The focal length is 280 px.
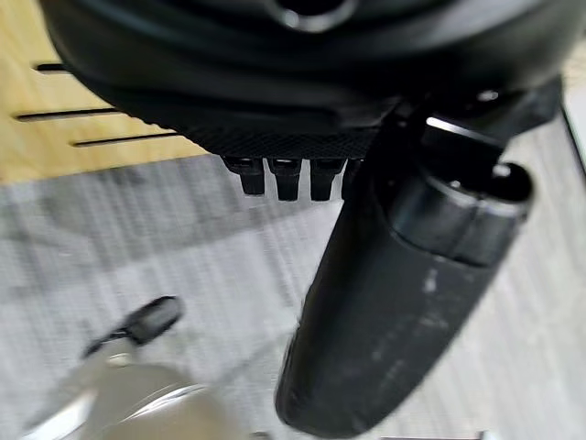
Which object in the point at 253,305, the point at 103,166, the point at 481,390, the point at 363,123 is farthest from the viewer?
the point at 481,390

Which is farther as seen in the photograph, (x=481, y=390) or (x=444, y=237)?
(x=481, y=390)

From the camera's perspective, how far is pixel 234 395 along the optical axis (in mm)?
659

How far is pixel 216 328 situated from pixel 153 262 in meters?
0.21

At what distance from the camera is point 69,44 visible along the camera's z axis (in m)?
0.05

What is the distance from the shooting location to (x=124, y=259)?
1.970 ft

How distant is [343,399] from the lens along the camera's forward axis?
2.84 inches

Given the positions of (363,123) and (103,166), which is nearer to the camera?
(363,123)

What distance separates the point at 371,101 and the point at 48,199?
2.424 feet

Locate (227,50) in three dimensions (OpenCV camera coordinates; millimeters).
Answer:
(-12, -28, 43)

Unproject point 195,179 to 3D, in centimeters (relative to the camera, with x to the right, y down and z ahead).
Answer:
(-28.3, -13.0, 69.6)

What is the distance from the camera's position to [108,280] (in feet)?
1.91

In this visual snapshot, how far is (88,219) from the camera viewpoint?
58.3 centimetres

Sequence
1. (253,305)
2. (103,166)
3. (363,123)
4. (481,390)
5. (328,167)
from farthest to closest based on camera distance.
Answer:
(481,390) → (253,305) → (103,166) → (328,167) → (363,123)

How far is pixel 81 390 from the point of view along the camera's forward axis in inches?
10.35

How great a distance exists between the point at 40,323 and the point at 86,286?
3.74 inches

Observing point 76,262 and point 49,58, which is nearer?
point 49,58

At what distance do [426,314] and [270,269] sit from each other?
71.6 cm

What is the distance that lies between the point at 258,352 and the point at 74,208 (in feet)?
1.71

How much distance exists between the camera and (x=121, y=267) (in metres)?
0.60

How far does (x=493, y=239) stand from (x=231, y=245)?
2.314 feet

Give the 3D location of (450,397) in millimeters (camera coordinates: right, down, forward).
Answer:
(520, 608, 1015)

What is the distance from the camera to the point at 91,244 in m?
0.58
